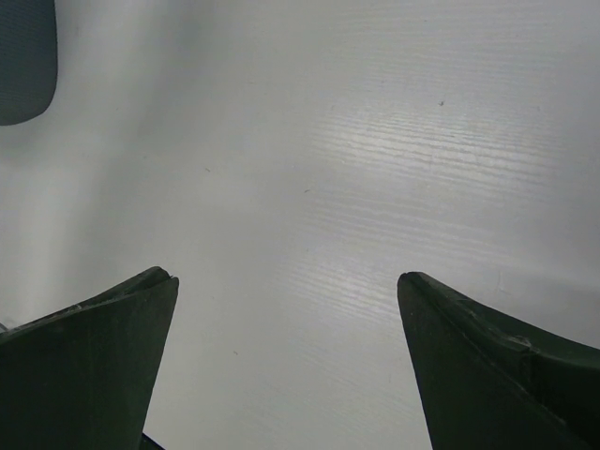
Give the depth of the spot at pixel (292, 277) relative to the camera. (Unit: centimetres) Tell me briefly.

It's about 33.4 cm away.

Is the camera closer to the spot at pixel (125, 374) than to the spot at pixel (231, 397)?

Yep

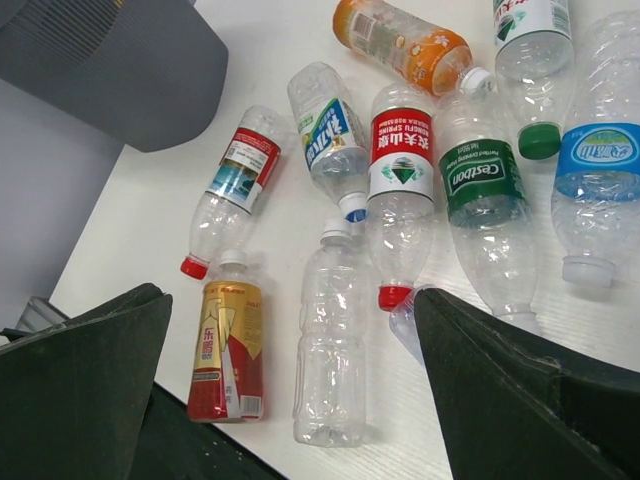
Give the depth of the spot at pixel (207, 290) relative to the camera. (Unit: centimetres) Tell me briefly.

It's about 46.1 cm away.

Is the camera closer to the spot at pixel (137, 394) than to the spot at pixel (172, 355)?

Yep

